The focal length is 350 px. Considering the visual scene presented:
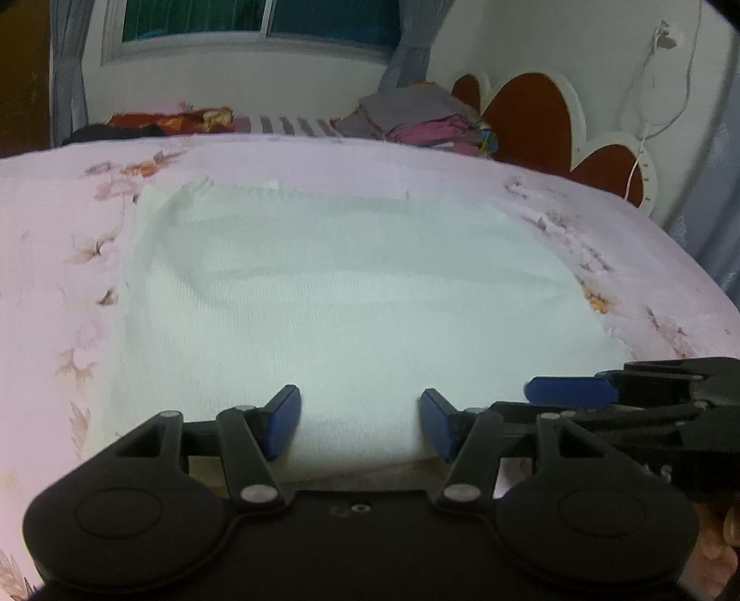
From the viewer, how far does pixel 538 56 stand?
120.8 centimetres

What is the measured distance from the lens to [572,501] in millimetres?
51

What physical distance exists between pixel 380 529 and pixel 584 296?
353 mm

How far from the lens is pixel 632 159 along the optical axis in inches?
34.44

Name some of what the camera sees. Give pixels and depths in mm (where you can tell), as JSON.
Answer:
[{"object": "pale white-green garment", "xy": [352, 296], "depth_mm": 232}, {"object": "pink floral bedspread", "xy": [55, 259]}, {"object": "brown heart-shaped headboard", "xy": [531, 107], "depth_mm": 1276}]

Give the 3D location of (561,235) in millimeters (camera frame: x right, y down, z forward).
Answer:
(304, -123, 457)

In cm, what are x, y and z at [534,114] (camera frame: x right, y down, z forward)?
(80.2, -94.3, 127.4)

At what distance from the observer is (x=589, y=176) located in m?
1.083

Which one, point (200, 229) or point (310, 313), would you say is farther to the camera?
point (200, 229)

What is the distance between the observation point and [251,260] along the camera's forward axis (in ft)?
0.774

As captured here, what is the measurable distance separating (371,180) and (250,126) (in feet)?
4.717

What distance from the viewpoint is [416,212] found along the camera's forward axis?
13.85 inches

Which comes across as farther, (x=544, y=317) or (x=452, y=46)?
(x=452, y=46)

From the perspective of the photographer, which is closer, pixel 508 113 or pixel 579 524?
pixel 579 524

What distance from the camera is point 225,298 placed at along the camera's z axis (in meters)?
0.204

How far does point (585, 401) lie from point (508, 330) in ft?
0.298

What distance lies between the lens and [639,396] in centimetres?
14.5

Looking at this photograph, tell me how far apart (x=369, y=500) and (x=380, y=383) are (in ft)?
0.408
